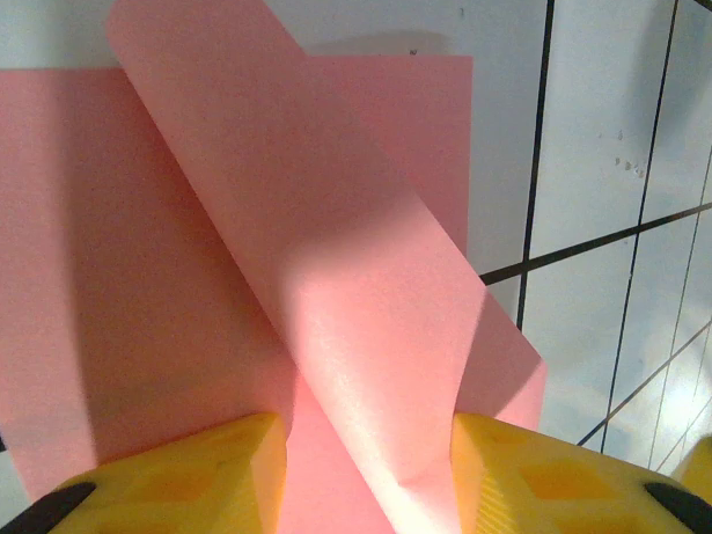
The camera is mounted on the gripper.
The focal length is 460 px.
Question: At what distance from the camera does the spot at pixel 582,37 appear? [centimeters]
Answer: I'd say 14.2 cm.

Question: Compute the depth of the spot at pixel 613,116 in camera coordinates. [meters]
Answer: It's about 0.167 m away.

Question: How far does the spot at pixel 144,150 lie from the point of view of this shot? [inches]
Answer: About 2.6 in from the camera.

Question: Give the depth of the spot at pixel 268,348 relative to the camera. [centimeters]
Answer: About 8.8 cm.

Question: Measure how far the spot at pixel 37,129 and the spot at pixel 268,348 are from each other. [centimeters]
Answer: They're about 5.1 cm apart.

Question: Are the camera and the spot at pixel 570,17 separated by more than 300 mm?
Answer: Nope.

